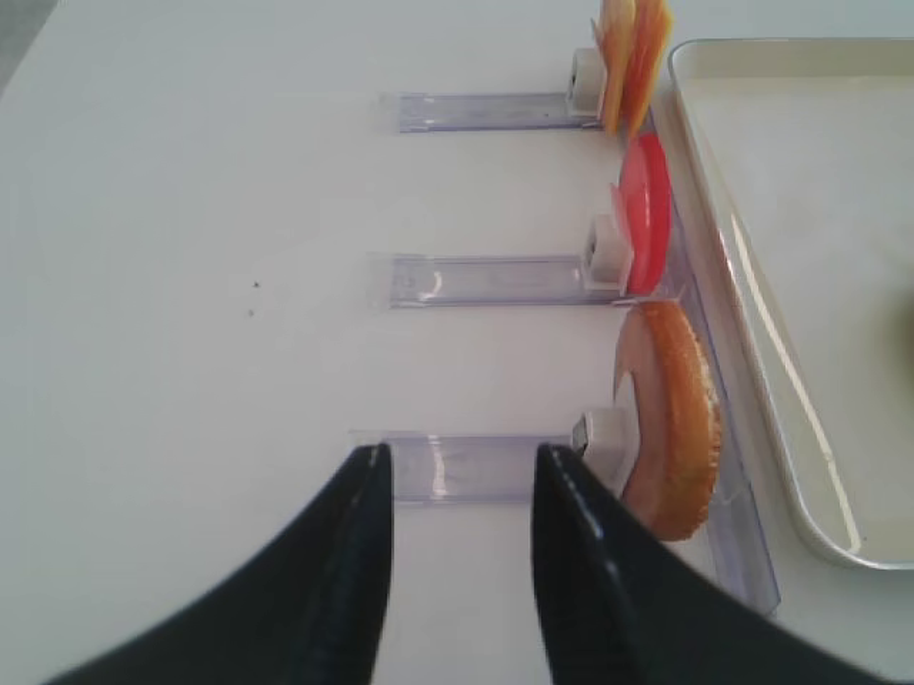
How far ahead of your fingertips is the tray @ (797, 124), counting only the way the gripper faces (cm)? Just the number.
37.8
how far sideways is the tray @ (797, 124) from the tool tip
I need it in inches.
right by 9.0
